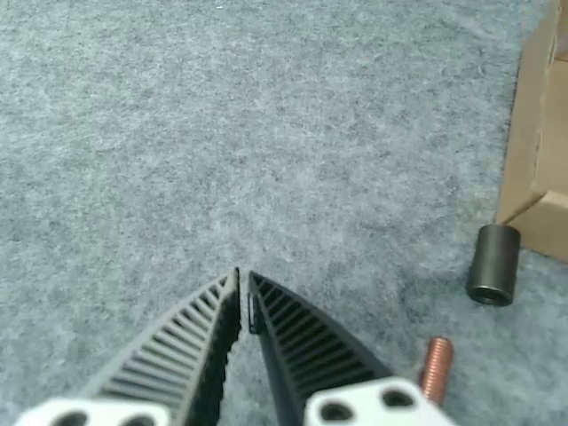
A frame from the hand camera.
* **real length of the loose sleeve at (494, 264):** 1.4 inches.
* **the loose sleeve at (494, 264) distance from lens:** 6.9 inches.
